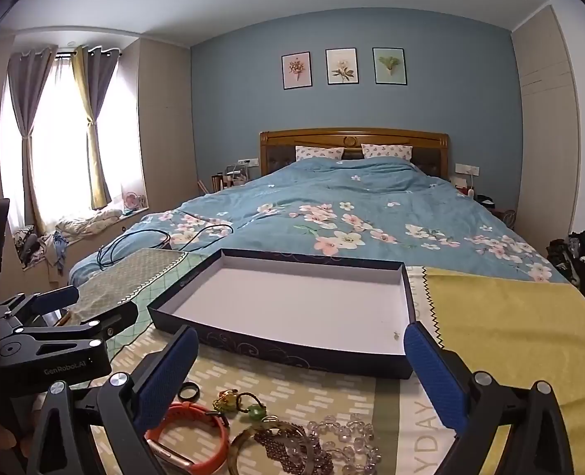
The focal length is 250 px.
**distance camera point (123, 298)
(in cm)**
33.2 cm from the camera.

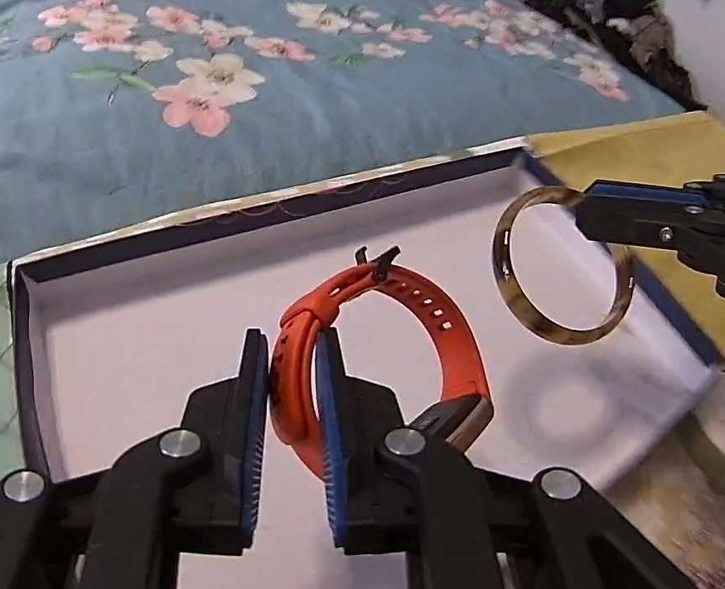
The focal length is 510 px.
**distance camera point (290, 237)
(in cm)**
26.1 cm from the camera.

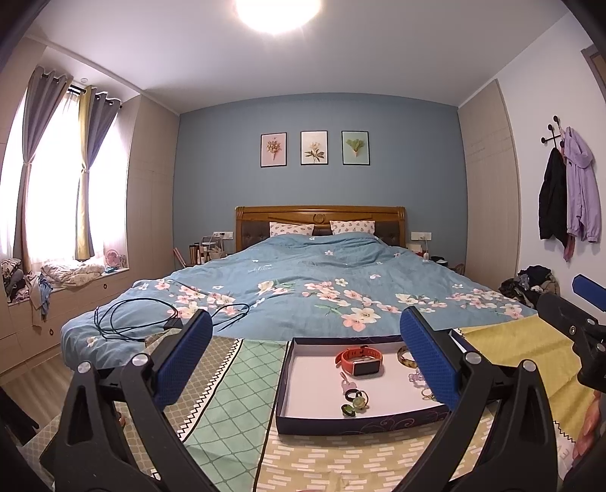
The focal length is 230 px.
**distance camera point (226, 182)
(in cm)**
252.0 cm from the camera.

